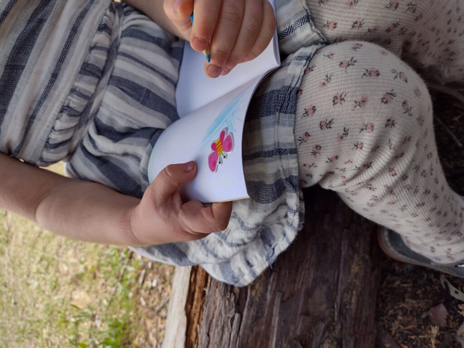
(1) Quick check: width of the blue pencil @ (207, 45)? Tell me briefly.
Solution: About 0.007 m across.
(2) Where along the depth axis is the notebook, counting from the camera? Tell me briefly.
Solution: Depth: 0.420 m.
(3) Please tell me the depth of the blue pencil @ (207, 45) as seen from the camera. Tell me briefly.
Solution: That's 0.360 m.
